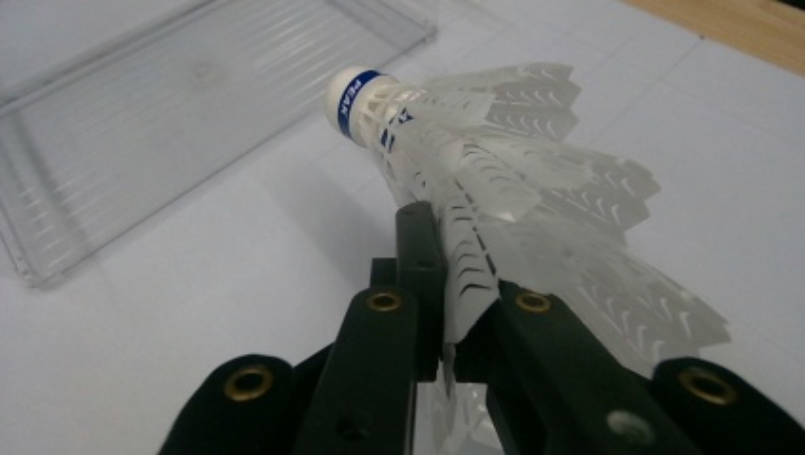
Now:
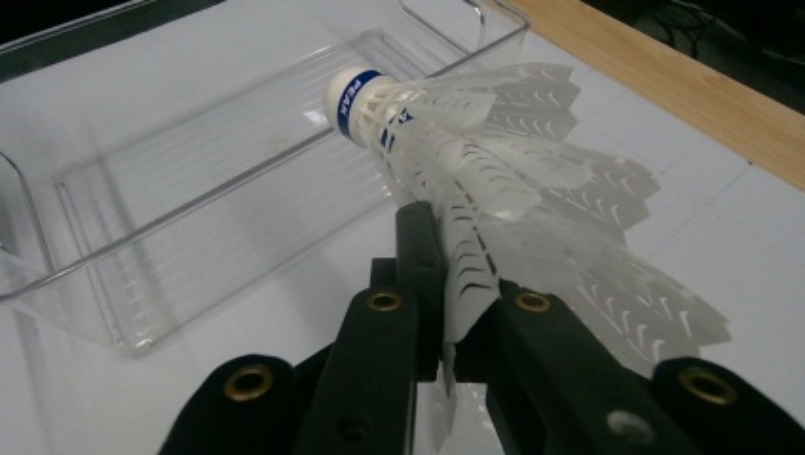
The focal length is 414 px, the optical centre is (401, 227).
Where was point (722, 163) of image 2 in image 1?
[674, 42]
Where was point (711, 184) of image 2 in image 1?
[663, 63]
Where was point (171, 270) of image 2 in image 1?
[86, 198]
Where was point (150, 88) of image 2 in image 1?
[62, 27]
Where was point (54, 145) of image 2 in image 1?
out of view
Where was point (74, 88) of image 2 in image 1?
out of view
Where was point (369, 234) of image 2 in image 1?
[301, 143]
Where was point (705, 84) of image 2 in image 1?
out of view
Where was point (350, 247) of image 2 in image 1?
[280, 157]
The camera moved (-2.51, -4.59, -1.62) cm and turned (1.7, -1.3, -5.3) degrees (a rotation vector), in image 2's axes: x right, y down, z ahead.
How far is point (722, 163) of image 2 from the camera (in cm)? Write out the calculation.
Match in image 1: (674, 42)
Lens distortion: small
Corrected for the turn = (674, 42) rotated by (-1.7, 1.3, 5.3) degrees = (700, 80)
Parallax in y = 80 − 163 = -83 px
Pixels from centre = 80 − 227 = -147 px
Depth = (focal length × move down − pixels from centre × move ahead) / parallax = (414 × (-4.59) − (-147) × (-1.62)) / (-83) = (-1900.26 − 238.14) / (-83) = -2138.4 / (-83) = 25.8 cm
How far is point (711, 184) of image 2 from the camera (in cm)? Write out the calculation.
Match in image 1: (663, 63)
Lens distortion: small
Corrected for the turn = (663, 63) rotated by (-1.7, 1.3, 5.3) degrees = (687, 100)
Parallax in y = 100 − 184 = -84 px
Pixels from centre = 100 − 227 = -127 px
Depth = (focal length × move down − pixels from centre × move ahead) / parallax = (414 × (-4.59) − (-127) × (-1.62)) / (-84) = (-1900.26 − 205.74) / (-84) = -2106 / (-84) = 25.1 cm
